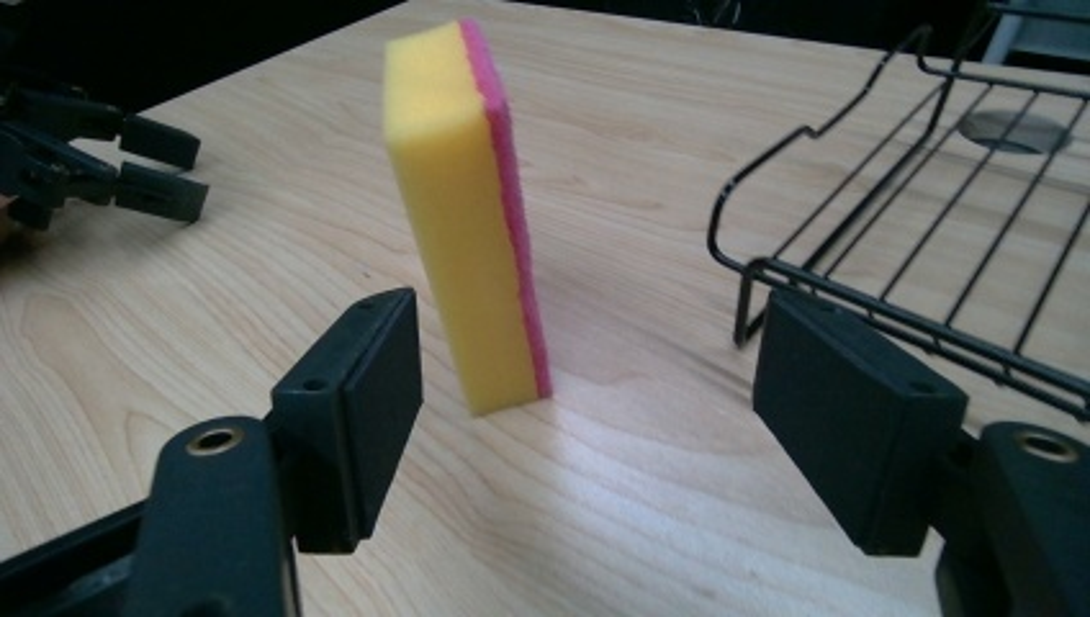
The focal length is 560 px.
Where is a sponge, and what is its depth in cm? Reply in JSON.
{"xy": [448, 114], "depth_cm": 12.6}
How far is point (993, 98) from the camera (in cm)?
31.5
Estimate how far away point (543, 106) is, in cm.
37.5
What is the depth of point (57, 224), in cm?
33.3
